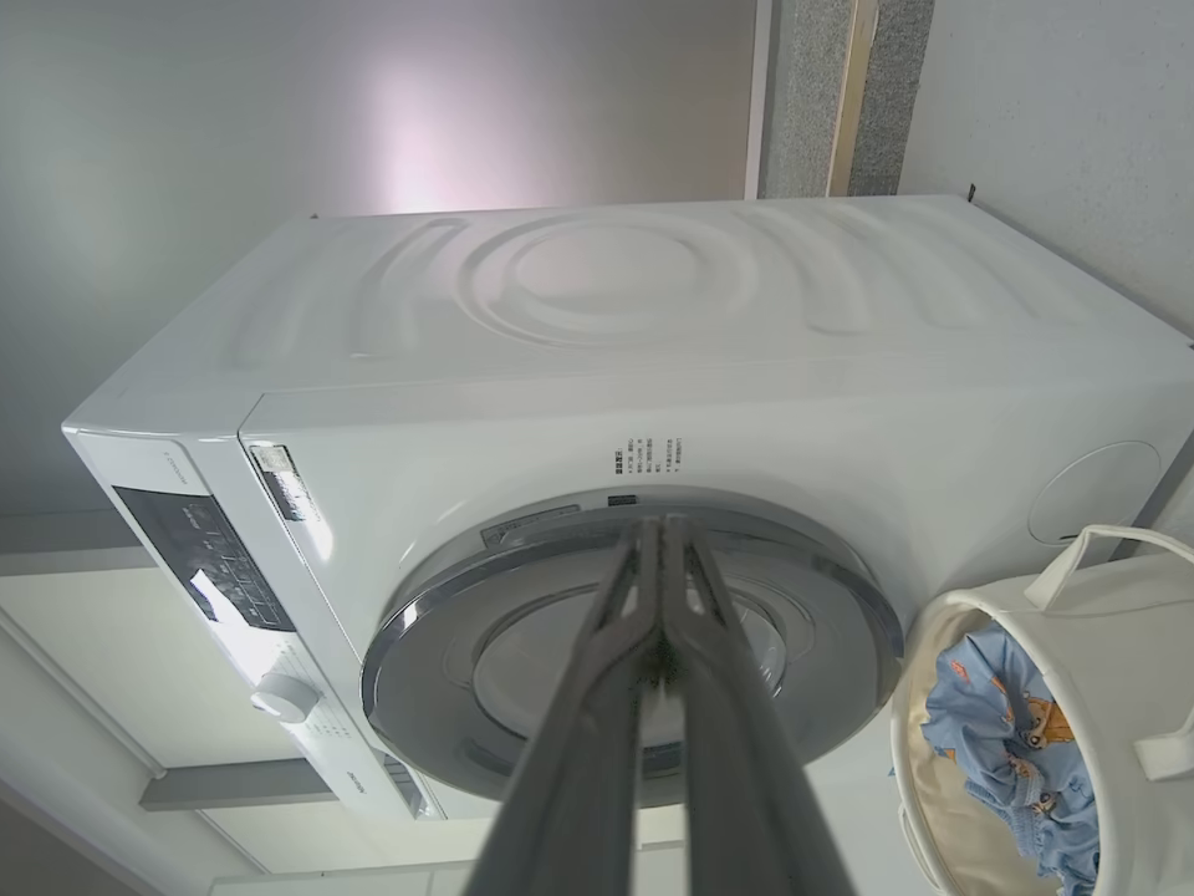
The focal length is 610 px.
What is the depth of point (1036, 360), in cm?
44.4
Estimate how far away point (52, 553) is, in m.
1.344
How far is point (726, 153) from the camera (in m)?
1.174
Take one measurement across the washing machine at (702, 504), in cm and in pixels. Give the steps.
True size ≈ 79.5 cm
Edge pixels: (134, 529), (1154, 485)
Apparent size = √((1154 − 134)² + (529 − 485)²) = 1021 px
